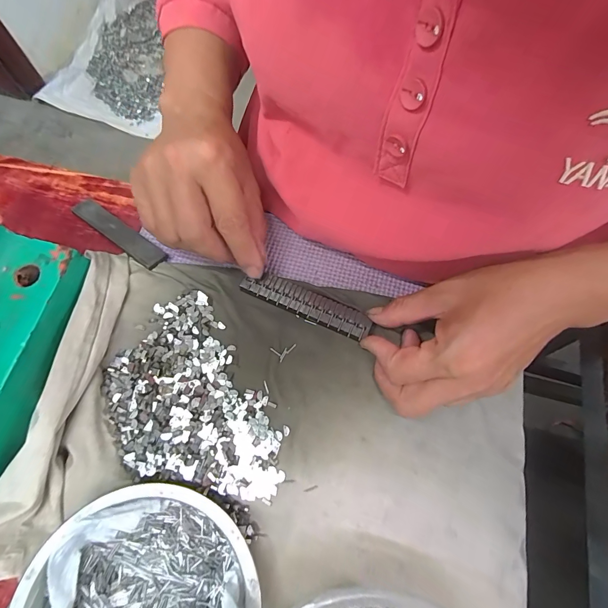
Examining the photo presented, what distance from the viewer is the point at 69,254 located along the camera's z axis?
0.730 feet

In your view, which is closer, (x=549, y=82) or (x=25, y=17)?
(x=549, y=82)

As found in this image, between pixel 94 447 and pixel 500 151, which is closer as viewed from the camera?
pixel 500 151

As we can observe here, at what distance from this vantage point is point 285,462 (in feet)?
0.724

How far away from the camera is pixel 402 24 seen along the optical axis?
14.7 cm

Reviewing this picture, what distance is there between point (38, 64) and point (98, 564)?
5.687 ft

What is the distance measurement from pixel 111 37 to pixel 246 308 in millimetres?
1843

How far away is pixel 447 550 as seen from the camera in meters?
0.209

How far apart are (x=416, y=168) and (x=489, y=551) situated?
0.229 m

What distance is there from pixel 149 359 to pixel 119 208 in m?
0.147

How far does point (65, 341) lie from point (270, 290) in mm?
132

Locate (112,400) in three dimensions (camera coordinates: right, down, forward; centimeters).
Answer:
(-12.3, 6.2, 22.4)

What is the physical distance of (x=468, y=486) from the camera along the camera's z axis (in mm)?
223

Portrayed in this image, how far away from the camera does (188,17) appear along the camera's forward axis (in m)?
0.278

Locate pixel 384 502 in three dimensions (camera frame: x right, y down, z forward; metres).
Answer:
(0.049, 0.121, 0.213)

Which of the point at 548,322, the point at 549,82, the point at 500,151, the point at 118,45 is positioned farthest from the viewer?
the point at 118,45

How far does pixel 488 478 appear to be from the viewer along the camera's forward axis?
227 mm

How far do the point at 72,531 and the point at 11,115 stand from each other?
1.691 m

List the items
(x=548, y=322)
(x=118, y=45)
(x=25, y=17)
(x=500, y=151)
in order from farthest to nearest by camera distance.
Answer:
(x=118, y=45)
(x=25, y=17)
(x=548, y=322)
(x=500, y=151)

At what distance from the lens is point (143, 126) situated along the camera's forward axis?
1.296 m

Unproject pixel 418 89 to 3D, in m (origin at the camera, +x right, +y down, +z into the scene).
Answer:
(0.051, -0.095, 0.154)

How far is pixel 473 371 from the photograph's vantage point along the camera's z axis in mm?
183

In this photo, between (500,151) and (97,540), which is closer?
(500,151)
